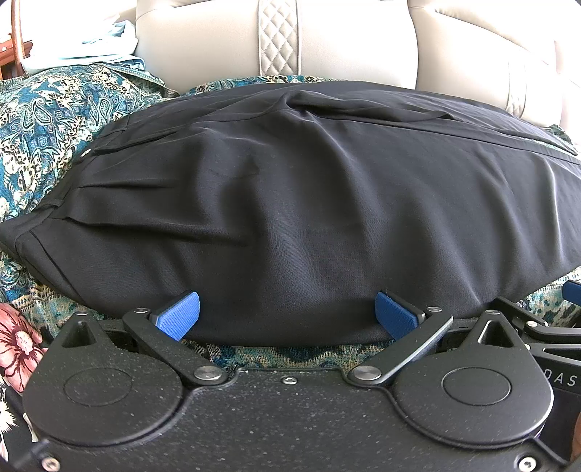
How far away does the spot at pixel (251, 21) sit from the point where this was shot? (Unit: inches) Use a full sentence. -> From the lens, the spot at pixel (251, 21) is about 18in away.
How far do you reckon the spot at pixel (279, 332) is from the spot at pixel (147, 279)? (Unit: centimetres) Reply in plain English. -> Straight-line distance, the spot at pixel (279, 332) to the spot at pixel (147, 279): 8cm.
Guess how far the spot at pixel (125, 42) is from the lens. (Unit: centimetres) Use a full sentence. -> The estimated depth of the spot at pixel (125, 42) from the camera is 46cm.
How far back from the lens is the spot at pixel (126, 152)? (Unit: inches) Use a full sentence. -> The camera is separated from the spot at pixel (126, 152) by 8in.
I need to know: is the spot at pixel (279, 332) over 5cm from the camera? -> Yep.
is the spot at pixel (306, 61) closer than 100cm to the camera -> Yep.
